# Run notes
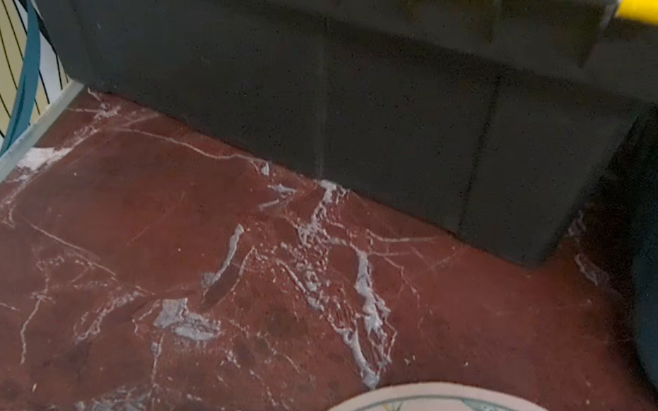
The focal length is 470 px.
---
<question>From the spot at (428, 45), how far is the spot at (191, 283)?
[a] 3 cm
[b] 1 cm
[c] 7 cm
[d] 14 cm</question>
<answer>d</answer>
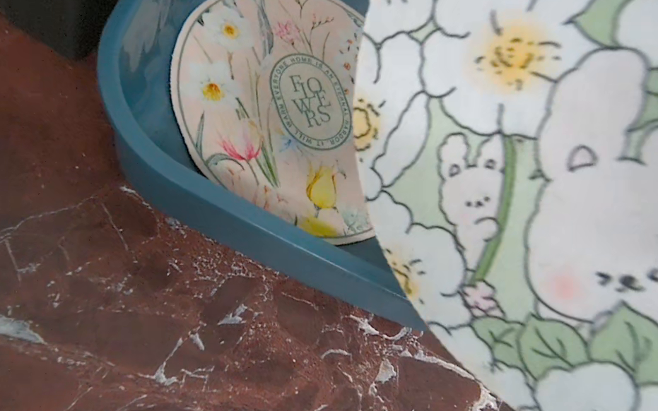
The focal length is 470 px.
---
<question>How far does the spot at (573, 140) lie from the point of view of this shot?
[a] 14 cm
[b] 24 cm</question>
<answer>a</answer>
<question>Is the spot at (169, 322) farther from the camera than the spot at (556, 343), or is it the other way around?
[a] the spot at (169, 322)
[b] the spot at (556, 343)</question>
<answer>a</answer>
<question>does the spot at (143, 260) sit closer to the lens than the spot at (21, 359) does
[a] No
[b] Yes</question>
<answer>a</answer>
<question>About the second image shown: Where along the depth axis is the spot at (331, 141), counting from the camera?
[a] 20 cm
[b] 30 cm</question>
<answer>b</answer>
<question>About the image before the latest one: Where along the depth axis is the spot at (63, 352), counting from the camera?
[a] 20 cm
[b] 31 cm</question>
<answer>a</answer>
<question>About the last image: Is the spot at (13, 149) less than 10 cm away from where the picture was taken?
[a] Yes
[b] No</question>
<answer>b</answer>
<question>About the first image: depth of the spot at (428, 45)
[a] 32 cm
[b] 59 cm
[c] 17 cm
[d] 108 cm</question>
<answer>c</answer>
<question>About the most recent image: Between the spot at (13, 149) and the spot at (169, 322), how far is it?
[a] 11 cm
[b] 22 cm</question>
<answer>a</answer>
